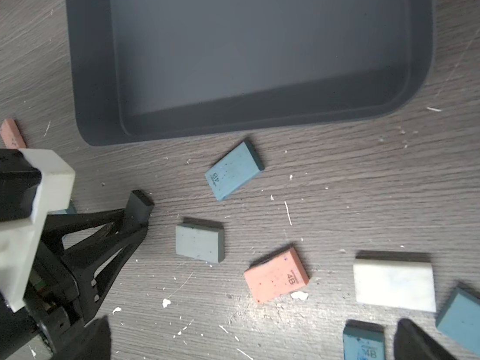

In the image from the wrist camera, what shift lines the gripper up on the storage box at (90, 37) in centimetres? 15.6 centimeters left; 6.6 centimeters up
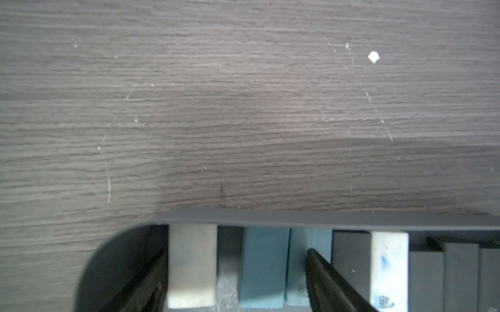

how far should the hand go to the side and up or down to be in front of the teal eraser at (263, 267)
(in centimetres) 1.1 centimeters right; 0.1 centimeters down
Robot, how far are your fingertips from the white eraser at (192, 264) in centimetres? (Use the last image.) 2.7 centimeters
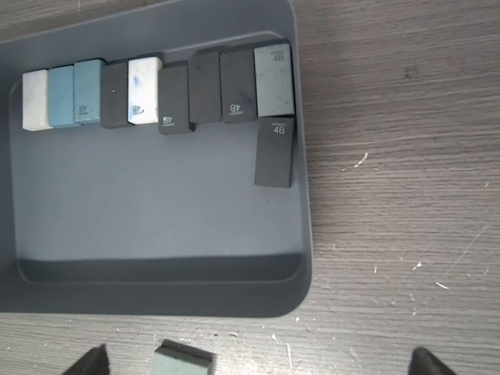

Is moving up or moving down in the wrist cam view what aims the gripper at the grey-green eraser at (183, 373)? down
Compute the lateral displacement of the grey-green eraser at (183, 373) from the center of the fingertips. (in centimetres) 6.2 centimeters left
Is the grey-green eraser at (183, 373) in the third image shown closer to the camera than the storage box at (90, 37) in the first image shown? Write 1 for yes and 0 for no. 1
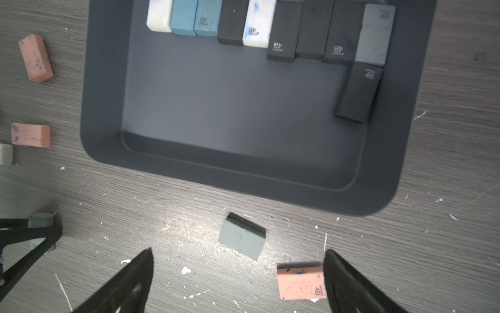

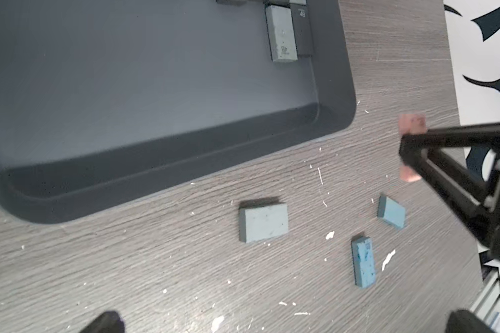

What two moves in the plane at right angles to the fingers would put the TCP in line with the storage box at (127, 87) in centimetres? 9.8 centimeters left; 2.0 centimeters up
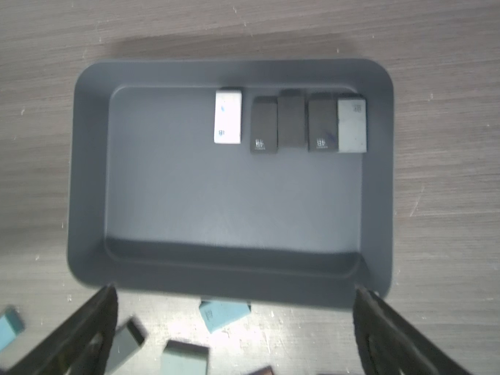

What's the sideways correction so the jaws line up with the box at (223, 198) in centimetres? 1.8 centimeters left
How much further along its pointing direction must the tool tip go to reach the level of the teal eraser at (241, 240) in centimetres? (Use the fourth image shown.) 6.2 centimeters
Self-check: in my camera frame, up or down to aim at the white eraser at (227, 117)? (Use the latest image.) up
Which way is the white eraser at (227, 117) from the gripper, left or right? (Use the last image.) left
